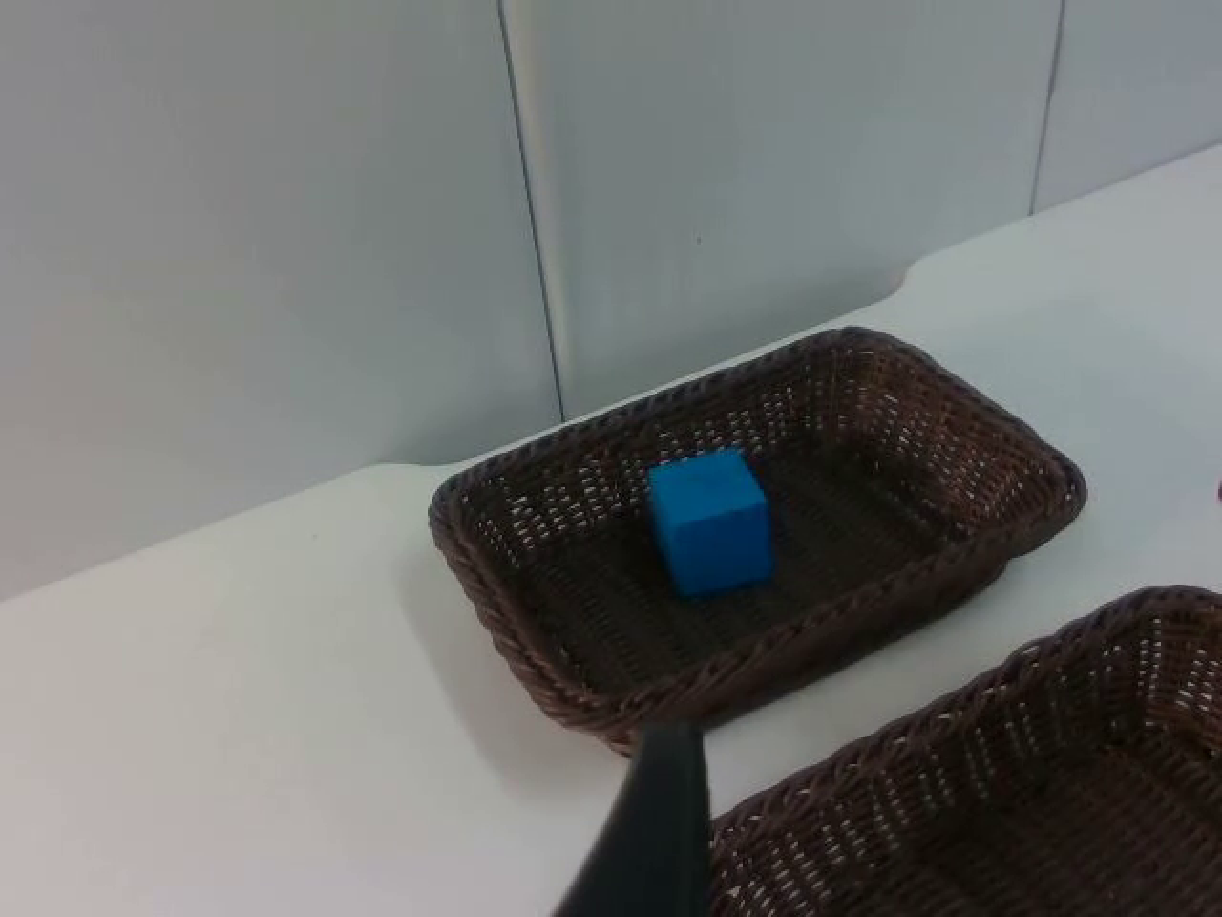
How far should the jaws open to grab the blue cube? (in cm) The width across the blue cube works out to 5.5 cm.
